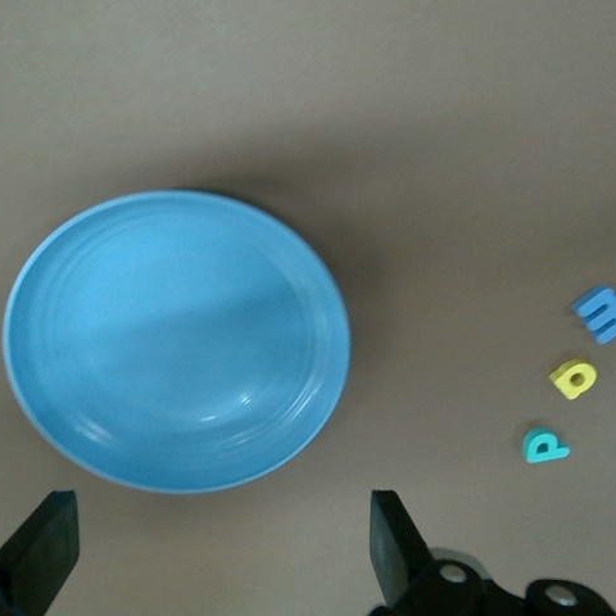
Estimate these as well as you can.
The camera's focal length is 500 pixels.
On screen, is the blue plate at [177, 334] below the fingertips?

no

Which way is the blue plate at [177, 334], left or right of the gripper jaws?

left

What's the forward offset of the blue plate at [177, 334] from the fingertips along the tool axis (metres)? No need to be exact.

0.14

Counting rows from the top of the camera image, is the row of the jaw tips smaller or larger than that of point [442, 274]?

larger

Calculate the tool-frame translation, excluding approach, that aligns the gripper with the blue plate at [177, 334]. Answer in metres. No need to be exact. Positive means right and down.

-0.04, -0.04

